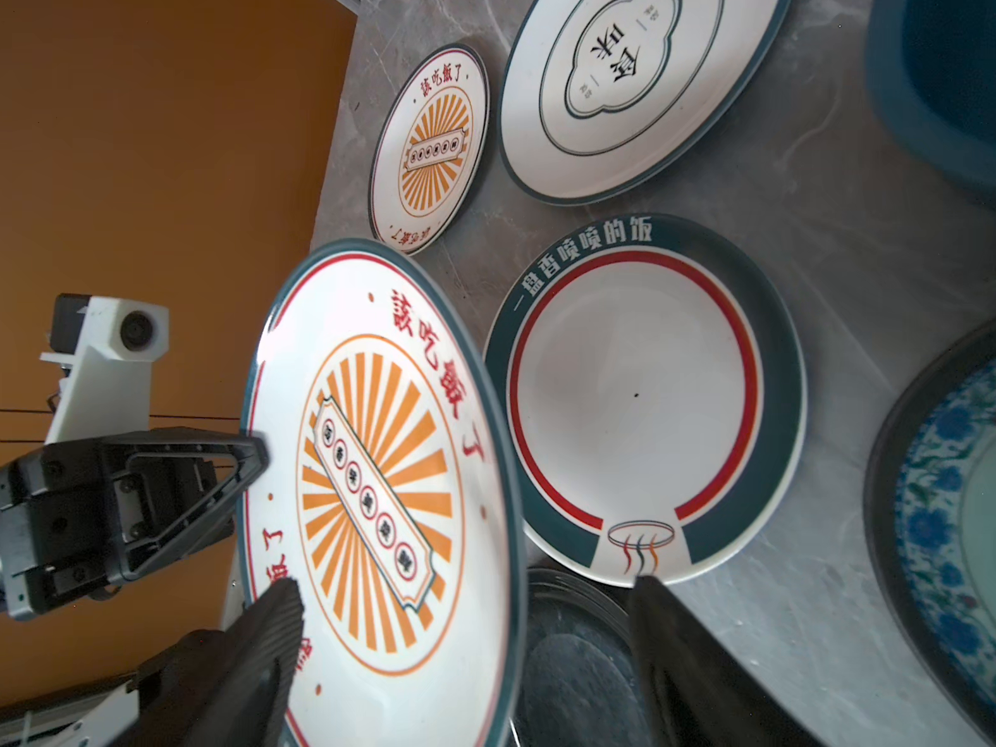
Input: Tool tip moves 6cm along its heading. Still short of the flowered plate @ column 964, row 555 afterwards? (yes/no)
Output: no
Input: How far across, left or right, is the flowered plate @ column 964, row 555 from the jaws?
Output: right by 16.8cm
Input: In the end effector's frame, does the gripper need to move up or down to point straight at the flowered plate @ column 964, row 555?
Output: down
